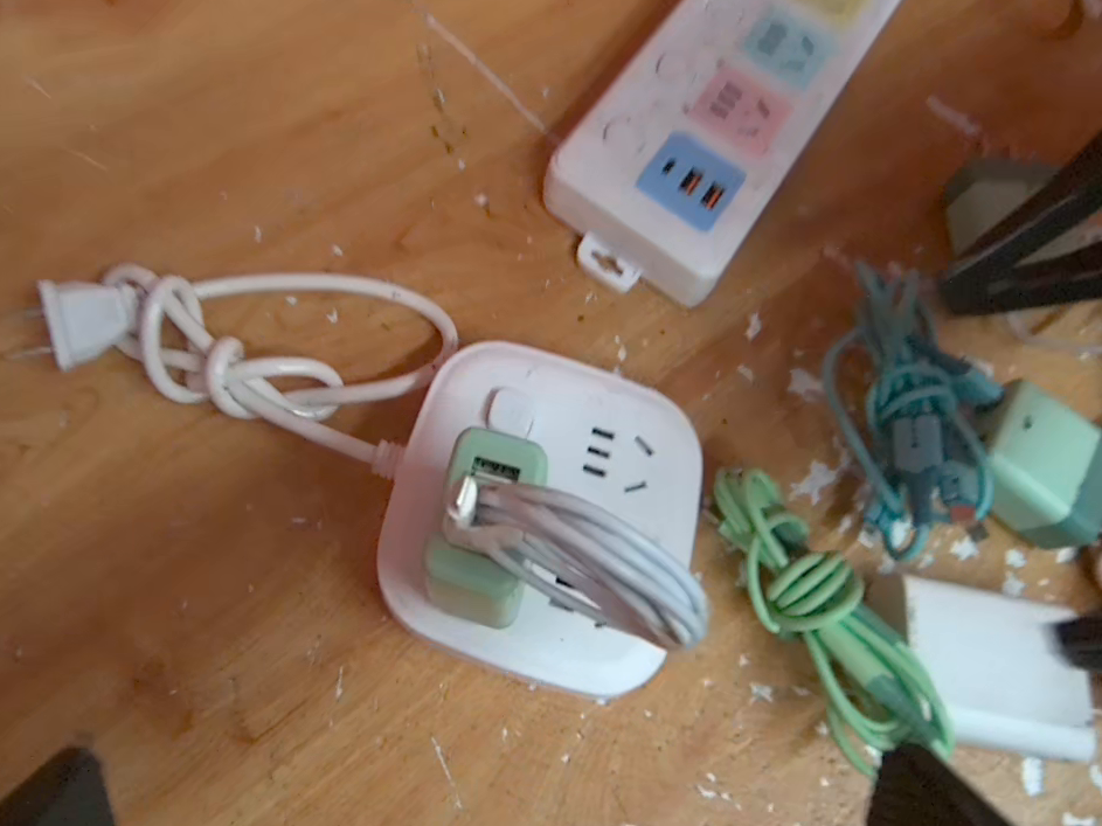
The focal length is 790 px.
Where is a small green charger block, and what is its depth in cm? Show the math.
Pixel: (1059, 467)
Edges: (1008, 526), (1082, 417)
Apparent span = sqrt((1082 - 1008)^2 + (526 - 417)^2) = 132 px
True span: about 4.6 cm
Distance = focal length * true span / apparent span = 790 * 4.6 / 132 = 27.5 cm
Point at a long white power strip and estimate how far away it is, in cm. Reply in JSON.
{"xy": [677, 155], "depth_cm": 31.7}
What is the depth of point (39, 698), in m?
0.253
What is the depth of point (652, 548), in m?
0.179
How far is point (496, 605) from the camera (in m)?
0.227
